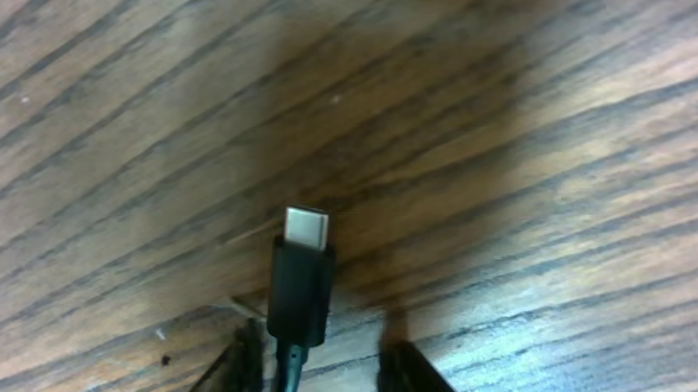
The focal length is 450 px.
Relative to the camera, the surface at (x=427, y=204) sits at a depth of 8.6 centimeters.
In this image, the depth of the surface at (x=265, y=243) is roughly 8.9 centimeters.
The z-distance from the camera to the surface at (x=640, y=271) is 8.8 centimeters.
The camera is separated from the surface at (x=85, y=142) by 8.4 centimeters.
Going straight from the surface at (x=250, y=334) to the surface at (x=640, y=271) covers 7.9 centimeters.
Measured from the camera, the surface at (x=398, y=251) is 8.9 centimeters away.
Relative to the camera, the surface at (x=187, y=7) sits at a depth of 7.6 centimeters.
